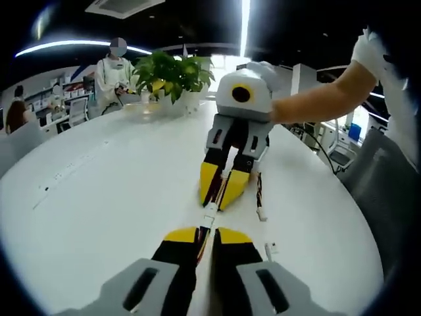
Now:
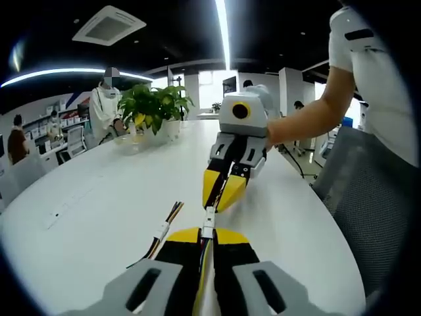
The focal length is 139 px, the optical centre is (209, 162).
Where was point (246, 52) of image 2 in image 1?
[263, 42]
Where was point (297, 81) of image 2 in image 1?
[310, 79]
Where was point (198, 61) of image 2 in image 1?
[213, 44]
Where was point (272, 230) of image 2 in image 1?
[321, 215]
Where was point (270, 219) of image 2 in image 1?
[317, 204]
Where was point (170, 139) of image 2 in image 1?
[188, 112]
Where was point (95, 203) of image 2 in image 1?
[98, 174]
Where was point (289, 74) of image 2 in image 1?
[303, 70]
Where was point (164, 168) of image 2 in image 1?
[187, 138]
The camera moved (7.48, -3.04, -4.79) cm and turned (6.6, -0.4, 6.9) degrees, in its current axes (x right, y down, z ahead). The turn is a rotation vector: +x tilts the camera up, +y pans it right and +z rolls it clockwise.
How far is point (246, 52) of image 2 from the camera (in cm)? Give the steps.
In image 1: (263, 42)
Lens distortion: too large to triangulate
Depth by eye ~ 322.0 cm
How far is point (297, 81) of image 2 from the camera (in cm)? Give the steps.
In image 1: (310, 79)
Lens distortion: too large to triangulate
Depth by eye ~ 355.7 cm
